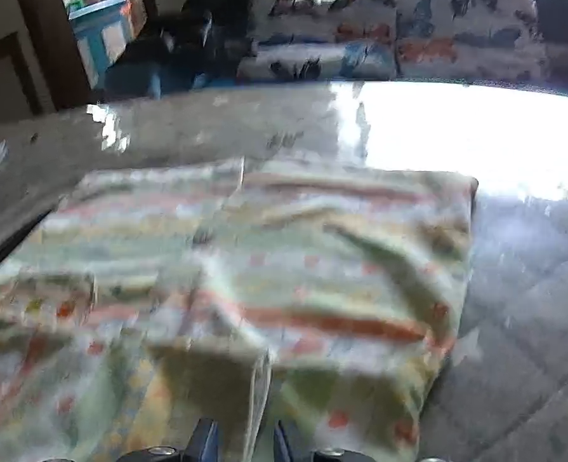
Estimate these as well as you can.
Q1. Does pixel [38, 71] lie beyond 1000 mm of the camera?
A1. yep

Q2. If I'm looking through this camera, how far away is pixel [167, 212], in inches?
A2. 14.0 in

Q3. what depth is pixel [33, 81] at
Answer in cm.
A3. 256.8 cm

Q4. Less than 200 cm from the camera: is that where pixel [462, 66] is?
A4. yep

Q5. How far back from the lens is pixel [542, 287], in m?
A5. 0.238 m

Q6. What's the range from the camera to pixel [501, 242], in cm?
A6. 27.5 cm

